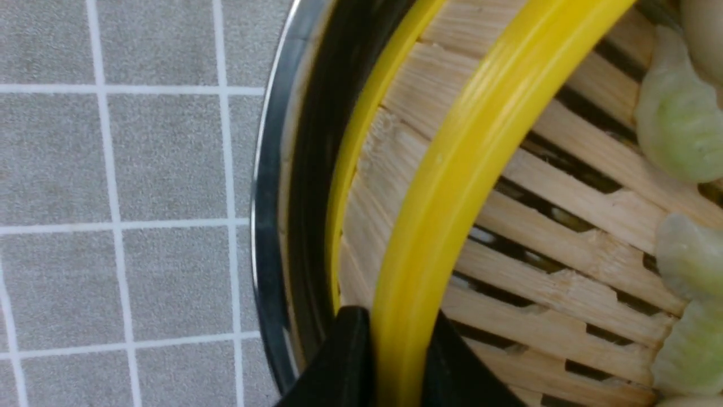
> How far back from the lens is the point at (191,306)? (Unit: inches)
From the viewpoint of this photo, the point at (191,306) is 8.3 in away.
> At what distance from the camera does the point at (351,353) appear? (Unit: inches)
The point at (351,353) appears at a camera distance of 3.6 in.
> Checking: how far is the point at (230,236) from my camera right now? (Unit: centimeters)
The camera is separated from the point at (230,236) by 21.0 cm.
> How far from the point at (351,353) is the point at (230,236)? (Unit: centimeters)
The distance from the point at (230,236) to the point at (351,353) is 13.1 cm.
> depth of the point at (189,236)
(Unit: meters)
The estimated depth of the point at (189,236) from the camera is 0.206 m.
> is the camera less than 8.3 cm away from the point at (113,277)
Nope
